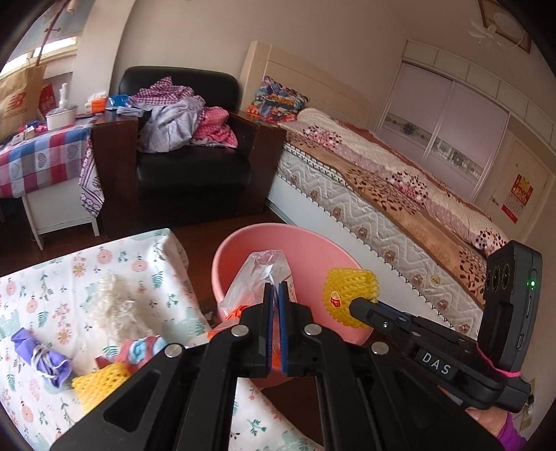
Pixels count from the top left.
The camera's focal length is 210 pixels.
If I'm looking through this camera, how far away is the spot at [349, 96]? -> 188.4 cm
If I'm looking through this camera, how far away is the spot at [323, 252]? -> 35.9 cm
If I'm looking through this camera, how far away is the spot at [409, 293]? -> 73.0 cm
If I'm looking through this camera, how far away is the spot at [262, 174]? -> 112.1 cm
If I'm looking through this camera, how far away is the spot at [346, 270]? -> 19.9 cm
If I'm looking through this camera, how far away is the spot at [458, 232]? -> 74.6 cm
